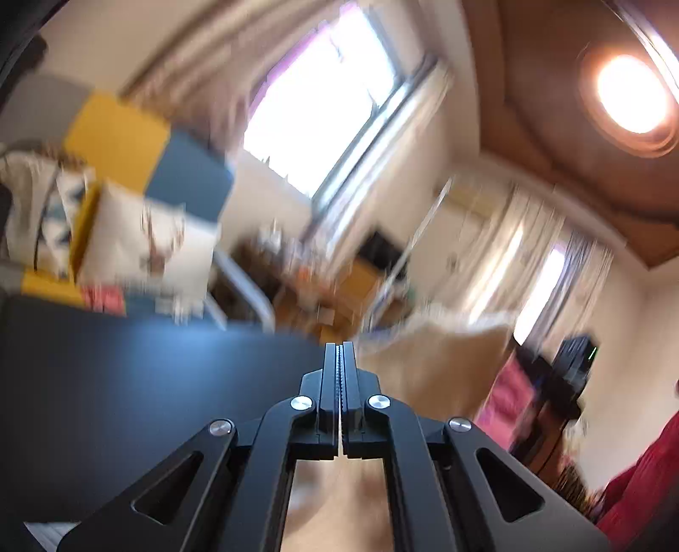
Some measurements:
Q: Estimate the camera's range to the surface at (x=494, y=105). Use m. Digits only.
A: 1.671
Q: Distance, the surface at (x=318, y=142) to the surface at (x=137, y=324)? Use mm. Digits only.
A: 1657
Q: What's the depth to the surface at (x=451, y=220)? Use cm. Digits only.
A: 309.9
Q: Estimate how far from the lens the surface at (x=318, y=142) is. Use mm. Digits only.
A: 1620
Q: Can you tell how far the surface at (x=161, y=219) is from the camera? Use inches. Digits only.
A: 28.3
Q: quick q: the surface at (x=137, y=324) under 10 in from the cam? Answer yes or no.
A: No
